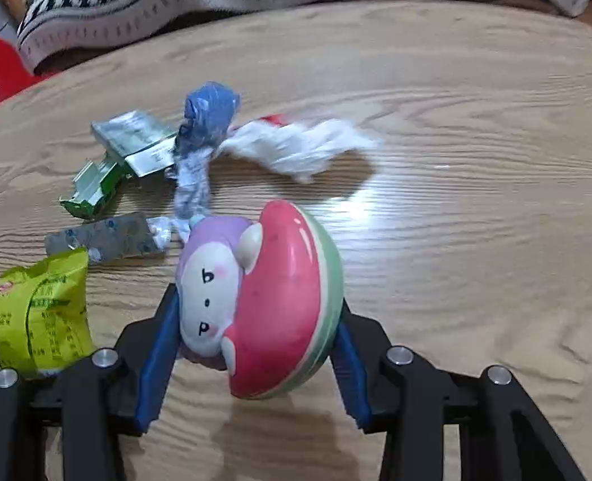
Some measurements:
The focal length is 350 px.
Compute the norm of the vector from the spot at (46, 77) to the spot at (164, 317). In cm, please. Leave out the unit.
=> 106.9
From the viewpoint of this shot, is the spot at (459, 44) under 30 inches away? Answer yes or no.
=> Yes
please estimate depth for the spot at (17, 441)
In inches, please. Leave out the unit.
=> 1.8
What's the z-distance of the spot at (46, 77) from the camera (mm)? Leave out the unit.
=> 742
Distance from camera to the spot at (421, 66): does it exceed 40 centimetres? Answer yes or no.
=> No
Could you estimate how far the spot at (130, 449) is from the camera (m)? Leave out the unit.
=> 0.177
